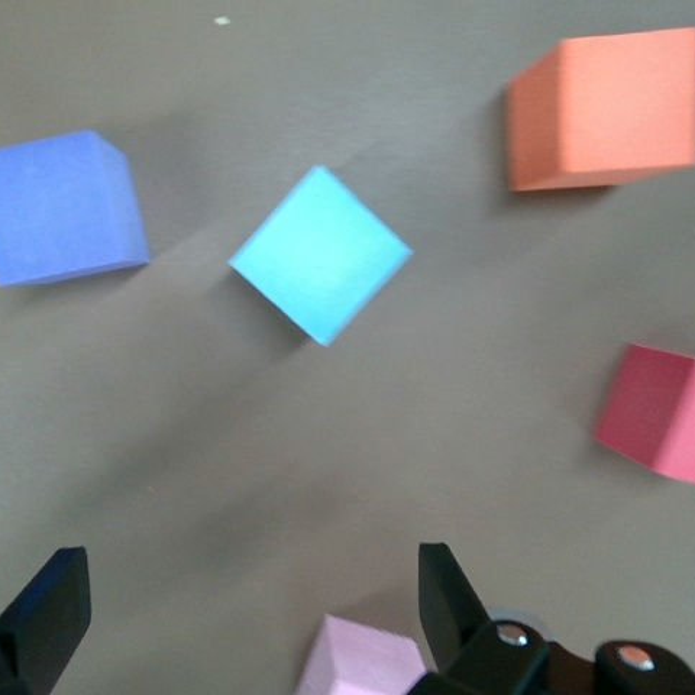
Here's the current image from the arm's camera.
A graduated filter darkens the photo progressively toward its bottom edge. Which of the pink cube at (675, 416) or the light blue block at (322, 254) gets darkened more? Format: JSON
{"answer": "the pink cube"}
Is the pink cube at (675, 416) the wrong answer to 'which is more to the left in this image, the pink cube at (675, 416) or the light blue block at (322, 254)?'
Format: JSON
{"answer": "yes"}
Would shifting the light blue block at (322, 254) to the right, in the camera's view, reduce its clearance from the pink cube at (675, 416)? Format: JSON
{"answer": "yes"}
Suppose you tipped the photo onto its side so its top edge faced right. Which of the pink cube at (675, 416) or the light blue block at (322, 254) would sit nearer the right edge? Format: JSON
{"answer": "the light blue block"}
